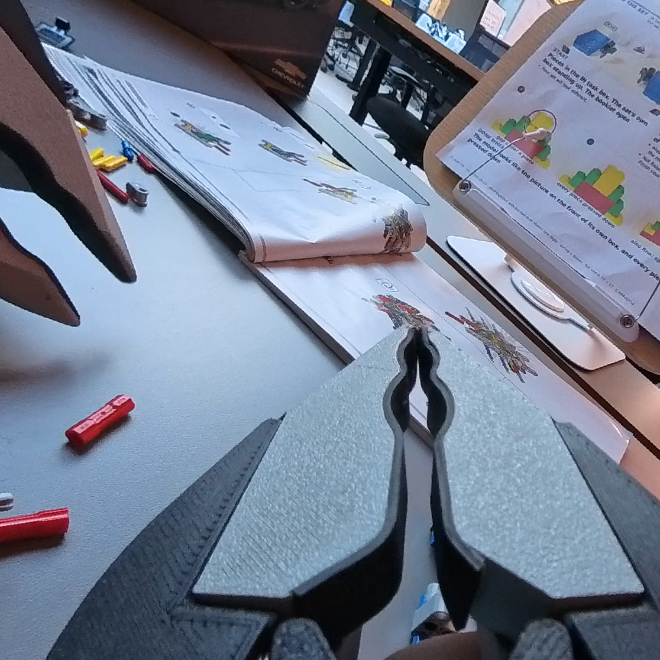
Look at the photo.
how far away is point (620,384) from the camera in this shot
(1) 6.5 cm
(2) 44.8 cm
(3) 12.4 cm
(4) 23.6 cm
2
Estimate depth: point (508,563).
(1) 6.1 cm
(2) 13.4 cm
1
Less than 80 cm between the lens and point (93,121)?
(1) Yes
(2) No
1
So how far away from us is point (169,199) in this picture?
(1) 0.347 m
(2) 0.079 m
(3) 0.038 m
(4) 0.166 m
1
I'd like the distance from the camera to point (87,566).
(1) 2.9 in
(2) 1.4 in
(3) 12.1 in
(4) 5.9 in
4
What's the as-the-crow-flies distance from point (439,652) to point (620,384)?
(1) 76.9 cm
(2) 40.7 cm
2
